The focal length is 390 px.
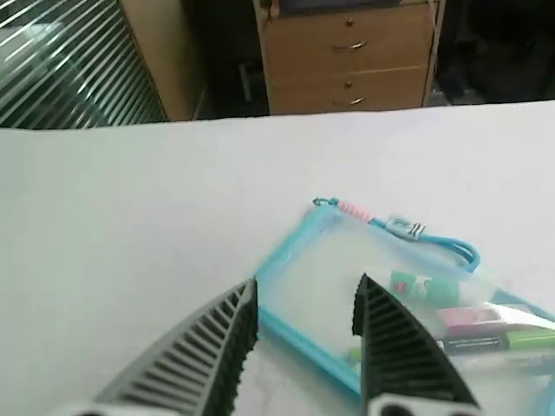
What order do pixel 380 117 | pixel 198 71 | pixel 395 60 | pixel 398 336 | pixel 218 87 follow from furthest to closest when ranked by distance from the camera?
pixel 218 87 → pixel 198 71 → pixel 395 60 → pixel 380 117 → pixel 398 336

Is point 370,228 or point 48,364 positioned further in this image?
point 370,228

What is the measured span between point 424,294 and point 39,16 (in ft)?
2.75

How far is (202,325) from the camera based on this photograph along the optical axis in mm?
103

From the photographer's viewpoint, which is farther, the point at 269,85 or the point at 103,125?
the point at 269,85

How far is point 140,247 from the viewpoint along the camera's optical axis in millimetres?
366

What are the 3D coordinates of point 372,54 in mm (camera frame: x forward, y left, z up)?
(1189, -286, 465)

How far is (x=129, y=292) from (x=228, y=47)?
1658 mm

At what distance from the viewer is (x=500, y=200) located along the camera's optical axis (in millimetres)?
361

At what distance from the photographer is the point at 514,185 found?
0.37 meters

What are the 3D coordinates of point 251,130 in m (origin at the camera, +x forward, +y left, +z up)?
(0.493, 0.034, 0.097)

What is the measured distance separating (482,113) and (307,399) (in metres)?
0.39

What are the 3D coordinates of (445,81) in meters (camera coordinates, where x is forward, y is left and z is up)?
(1.948, -0.829, 0.623)

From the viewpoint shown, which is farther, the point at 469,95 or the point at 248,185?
the point at 469,95

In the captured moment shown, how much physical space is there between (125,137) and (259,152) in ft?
0.61

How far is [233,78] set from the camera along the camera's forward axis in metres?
1.89

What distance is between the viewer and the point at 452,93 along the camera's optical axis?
6.154 ft

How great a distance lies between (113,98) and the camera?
96.4cm

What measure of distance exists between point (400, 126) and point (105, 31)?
2.605ft

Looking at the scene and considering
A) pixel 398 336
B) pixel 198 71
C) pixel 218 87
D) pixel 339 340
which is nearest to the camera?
pixel 398 336

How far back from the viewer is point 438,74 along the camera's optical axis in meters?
2.00

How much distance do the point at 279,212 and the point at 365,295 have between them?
0.27 m

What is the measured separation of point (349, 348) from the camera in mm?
275
